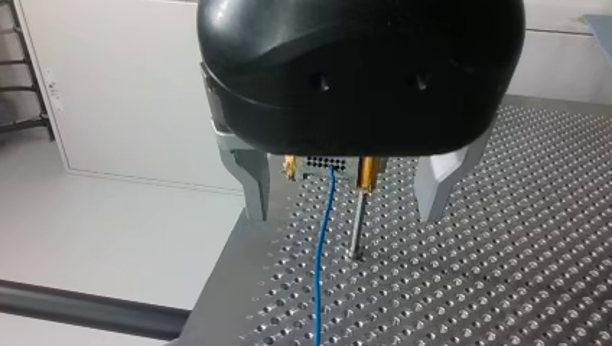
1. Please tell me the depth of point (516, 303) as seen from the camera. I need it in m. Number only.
0.403
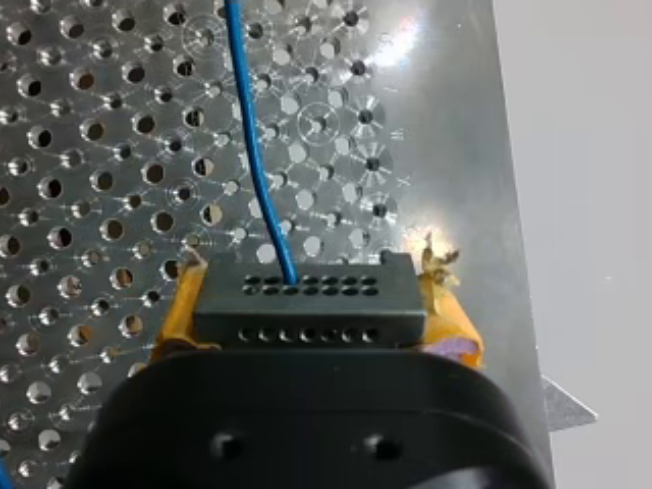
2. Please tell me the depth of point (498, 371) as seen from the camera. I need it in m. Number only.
0.273
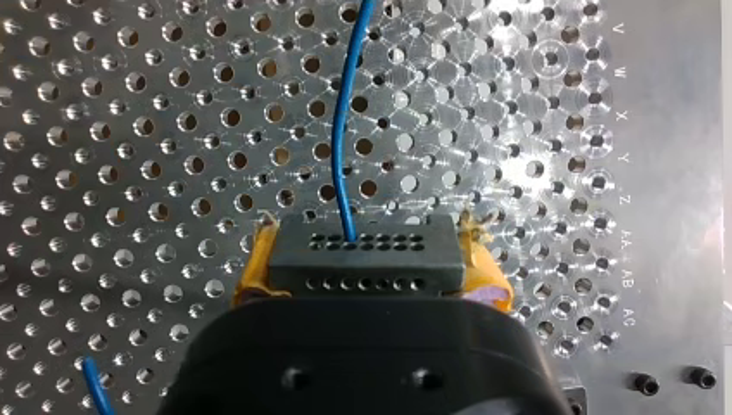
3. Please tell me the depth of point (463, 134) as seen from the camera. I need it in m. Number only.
0.243
